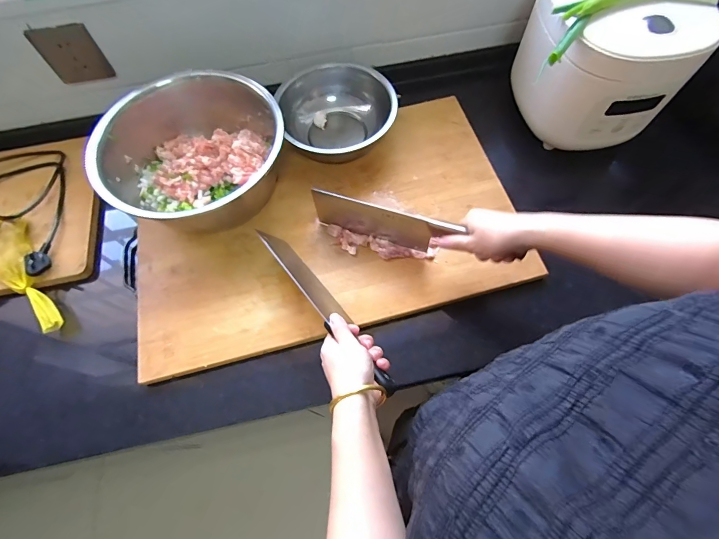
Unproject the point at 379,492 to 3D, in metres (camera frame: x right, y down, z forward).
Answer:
(0.017, 0.189, 0.312)

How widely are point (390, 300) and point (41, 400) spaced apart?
19.72 inches

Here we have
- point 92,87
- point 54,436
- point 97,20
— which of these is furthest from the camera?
point 92,87

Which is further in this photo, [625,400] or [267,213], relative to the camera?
[267,213]

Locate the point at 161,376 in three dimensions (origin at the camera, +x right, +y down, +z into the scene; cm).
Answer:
(-27.0, 14.6, 50.0)

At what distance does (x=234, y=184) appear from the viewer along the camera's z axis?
589 mm

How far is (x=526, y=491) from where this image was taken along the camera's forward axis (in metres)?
0.170

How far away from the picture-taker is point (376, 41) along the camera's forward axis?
69.2 centimetres

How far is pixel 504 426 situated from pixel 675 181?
2.412 feet

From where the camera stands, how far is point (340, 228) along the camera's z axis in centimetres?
58.0

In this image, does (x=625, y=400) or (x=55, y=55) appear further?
(x=55, y=55)

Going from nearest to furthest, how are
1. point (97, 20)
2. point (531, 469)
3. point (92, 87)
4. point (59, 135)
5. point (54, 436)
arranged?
point (531, 469), point (54, 436), point (97, 20), point (92, 87), point (59, 135)

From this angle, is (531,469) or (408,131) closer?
(531,469)

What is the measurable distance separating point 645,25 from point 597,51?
7.8cm

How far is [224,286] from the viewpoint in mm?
553

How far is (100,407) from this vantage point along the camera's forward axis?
0.509m

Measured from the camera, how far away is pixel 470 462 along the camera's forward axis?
0.203 m

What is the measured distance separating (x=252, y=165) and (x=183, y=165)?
4.34 inches

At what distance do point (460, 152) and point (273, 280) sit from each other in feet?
1.273

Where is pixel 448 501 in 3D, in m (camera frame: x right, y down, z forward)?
(0.048, 0.124, 0.197)

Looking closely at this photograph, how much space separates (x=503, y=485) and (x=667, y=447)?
7.4 cm

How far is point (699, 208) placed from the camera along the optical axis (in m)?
0.687

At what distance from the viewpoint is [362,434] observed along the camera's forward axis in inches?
13.11
